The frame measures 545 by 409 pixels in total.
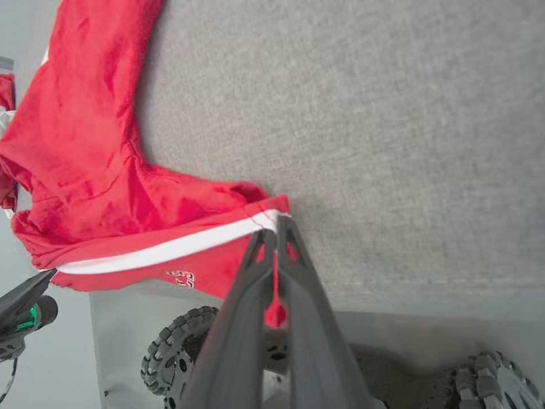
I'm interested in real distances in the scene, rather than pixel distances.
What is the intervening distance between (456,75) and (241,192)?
0.08m

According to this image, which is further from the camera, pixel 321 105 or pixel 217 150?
pixel 217 150

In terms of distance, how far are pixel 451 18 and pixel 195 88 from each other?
105 mm

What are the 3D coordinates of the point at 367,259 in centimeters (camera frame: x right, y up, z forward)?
(3.5, -2.0, 10.4)

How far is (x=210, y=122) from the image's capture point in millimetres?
133

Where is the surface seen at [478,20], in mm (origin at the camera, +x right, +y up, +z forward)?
(53, 48, 71)

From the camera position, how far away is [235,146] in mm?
128

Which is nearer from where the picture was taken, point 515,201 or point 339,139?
point 515,201

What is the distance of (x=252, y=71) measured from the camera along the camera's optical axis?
115mm

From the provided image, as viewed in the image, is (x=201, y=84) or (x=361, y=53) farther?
(x=201, y=84)

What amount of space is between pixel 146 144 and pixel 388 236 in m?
0.14

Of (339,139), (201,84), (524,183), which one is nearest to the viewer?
(524,183)

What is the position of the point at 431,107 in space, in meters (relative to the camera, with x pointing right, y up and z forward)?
(0.046, 0.028, 0.082)

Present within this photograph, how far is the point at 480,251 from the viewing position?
83 mm

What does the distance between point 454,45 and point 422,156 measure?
0.100ft

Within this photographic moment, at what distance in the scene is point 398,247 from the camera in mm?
97

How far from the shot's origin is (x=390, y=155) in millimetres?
91

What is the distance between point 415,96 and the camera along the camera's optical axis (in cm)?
8.3

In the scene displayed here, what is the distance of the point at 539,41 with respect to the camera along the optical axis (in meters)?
0.06

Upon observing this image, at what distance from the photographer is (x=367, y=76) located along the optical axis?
8.9 cm

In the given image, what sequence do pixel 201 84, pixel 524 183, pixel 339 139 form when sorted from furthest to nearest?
pixel 201 84, pixel 339 139, pixel 524 183
